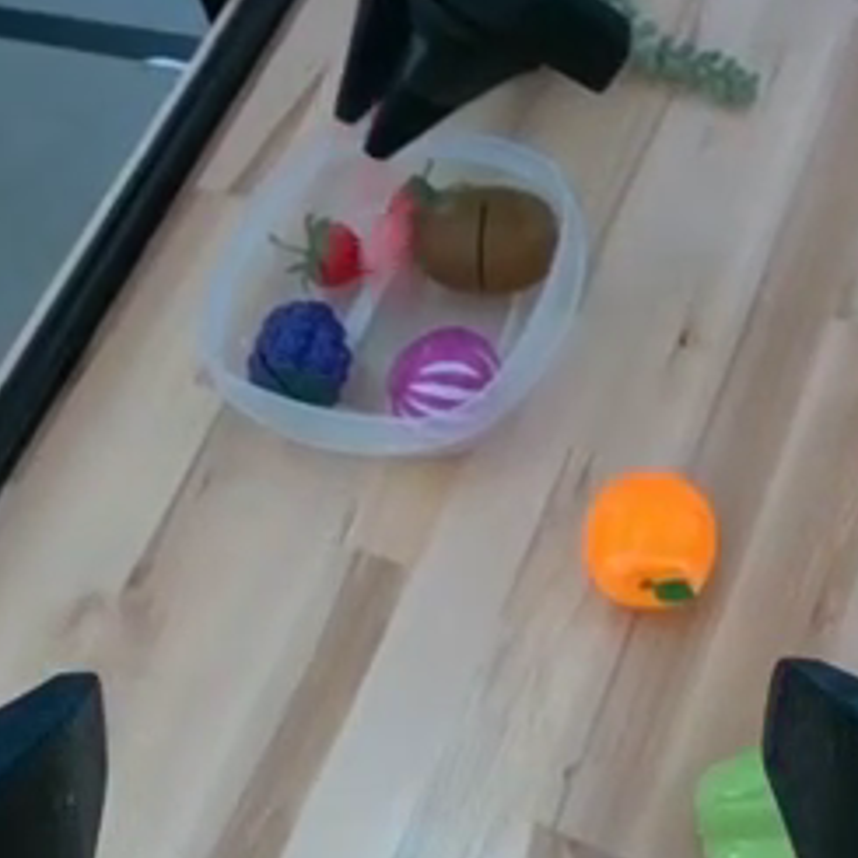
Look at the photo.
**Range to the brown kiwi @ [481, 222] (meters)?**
0.522 meters

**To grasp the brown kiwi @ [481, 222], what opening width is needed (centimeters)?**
6.5 centimeters

